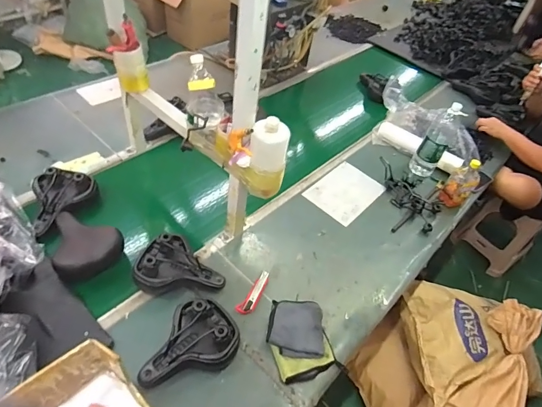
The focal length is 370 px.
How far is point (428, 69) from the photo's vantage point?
2.30 meters

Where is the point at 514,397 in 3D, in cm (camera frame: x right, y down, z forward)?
(88.5, 70.3, 133.8)

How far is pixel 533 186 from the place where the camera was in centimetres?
161.9

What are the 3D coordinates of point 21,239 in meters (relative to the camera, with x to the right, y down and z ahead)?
(-0.699, 0.101, 1.066)

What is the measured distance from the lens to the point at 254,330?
101.5 centimetres

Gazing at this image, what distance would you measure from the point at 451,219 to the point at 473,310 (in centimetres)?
43.9

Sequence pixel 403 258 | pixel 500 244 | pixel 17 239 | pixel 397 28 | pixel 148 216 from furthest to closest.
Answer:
pixel 397 28 > pixel 500 244 > pixel 148 216 > pixel 403 258 > pixel 17 239

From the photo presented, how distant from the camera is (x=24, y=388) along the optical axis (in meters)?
0.69

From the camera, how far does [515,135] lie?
1.73 meters

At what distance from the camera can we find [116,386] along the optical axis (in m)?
0.82

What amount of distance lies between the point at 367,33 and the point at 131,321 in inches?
88.46

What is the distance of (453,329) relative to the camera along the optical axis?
1442mm

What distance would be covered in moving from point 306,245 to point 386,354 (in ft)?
2.26

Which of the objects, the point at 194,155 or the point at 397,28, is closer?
the point at 194,155

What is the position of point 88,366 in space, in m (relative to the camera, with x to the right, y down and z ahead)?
(-0.375, 0.335, 0.781)

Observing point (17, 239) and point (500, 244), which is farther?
point (500, 244)

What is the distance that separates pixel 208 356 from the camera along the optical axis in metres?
0.91

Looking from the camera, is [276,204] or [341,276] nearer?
[341,276]

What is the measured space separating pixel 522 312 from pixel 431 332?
1.202 ft

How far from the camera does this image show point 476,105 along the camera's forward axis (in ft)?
6.44

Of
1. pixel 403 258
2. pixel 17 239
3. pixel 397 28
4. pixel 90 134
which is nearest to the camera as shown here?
pixel 17 239

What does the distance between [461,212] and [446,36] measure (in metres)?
1.44

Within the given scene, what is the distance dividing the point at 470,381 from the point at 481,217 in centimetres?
107.9
